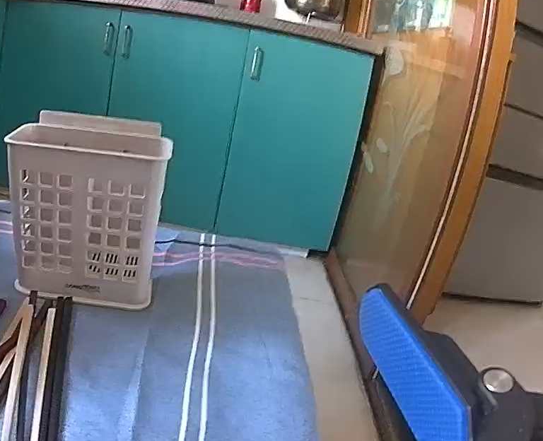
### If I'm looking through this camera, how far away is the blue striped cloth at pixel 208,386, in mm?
~324 mm

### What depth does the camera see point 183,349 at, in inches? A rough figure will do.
~14 in

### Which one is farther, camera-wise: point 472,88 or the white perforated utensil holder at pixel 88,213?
Point 472,88

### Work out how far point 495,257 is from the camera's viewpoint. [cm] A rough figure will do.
~146 cm

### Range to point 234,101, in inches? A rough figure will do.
~53 in

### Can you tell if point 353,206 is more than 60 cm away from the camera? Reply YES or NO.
YES

